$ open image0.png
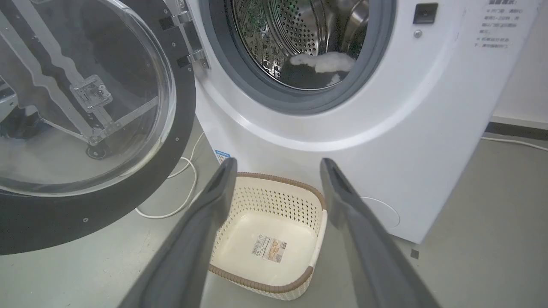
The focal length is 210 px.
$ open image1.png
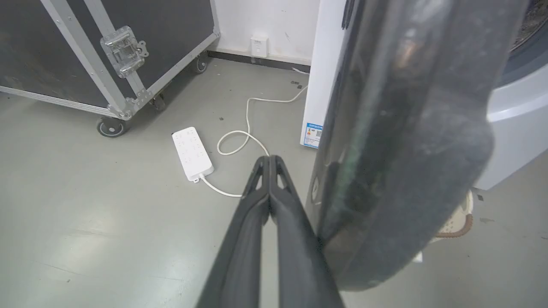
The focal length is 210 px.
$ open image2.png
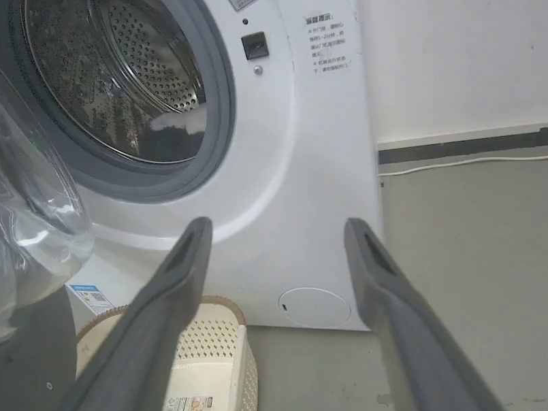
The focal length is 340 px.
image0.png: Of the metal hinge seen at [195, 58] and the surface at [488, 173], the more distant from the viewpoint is the surface at [488, 173].
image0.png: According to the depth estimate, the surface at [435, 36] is 23.7 cm from the camera.
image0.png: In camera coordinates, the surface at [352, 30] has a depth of 58.9 cm.
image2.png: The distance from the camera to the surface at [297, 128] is 33.5 cm.
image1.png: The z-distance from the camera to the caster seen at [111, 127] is 83.3 cm.
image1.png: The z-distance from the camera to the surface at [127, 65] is 67.0 cm.
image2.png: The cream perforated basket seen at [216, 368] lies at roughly 57.4 cm from the camera.
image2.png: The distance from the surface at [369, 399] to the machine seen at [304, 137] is 40.0 cm.
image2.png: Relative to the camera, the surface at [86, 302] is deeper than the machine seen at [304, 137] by 33.2 cm.
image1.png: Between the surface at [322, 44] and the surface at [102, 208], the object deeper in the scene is the surface at [102, 208].
